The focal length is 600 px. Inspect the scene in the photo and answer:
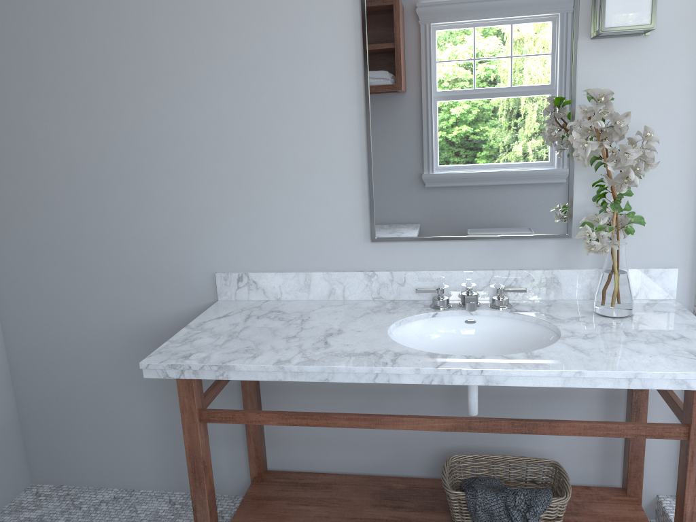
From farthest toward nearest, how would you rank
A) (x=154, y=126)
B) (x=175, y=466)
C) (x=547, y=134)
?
(x=175, y=466) > (x=154, y=126) > (x=547, y=134)

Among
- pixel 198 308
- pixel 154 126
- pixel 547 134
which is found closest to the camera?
pixel 547 134

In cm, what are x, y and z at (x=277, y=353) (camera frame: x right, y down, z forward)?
(-21, 27, 178)

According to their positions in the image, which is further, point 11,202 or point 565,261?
point 11,202

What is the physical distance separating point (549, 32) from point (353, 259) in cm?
101

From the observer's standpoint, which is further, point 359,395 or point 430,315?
point 359,395

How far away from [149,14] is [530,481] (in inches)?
83.9

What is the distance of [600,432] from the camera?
1623mm

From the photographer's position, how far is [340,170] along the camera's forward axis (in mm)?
2175

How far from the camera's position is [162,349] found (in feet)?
6.09

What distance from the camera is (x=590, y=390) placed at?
7.24 ft

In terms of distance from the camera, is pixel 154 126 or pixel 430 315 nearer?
pixel 430 315

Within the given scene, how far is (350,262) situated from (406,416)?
704 millimetres

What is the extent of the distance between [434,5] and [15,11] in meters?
1.54

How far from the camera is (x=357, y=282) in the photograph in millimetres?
2240

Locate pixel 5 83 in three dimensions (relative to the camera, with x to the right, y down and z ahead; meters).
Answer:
(-1.31, -0.68, 2.31)

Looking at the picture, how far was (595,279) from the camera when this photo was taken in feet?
6.86

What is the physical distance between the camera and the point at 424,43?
200 centimetres

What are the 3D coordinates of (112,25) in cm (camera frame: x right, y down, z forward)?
(-86, -86, 219)

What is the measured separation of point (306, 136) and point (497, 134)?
665 millimetres

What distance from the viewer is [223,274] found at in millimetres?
2323

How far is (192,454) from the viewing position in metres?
1.84

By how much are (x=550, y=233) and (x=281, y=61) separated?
1112mm
